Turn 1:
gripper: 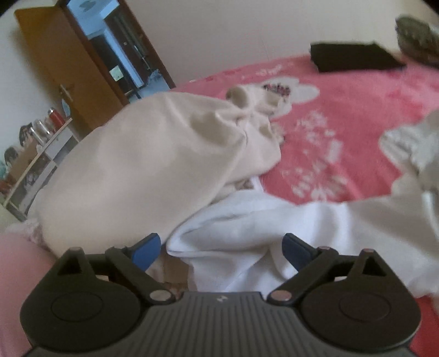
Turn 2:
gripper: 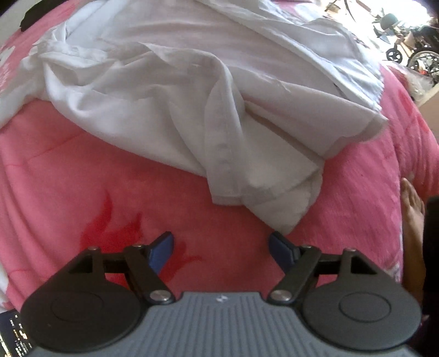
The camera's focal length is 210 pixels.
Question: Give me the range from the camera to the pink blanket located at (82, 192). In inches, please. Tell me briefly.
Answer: 5.9 in or so.

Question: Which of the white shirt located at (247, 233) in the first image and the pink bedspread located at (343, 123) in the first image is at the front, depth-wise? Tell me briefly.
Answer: That's the white shirt.

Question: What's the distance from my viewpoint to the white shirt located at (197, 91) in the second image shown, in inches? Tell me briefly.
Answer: I'd estimate 6.8 in.

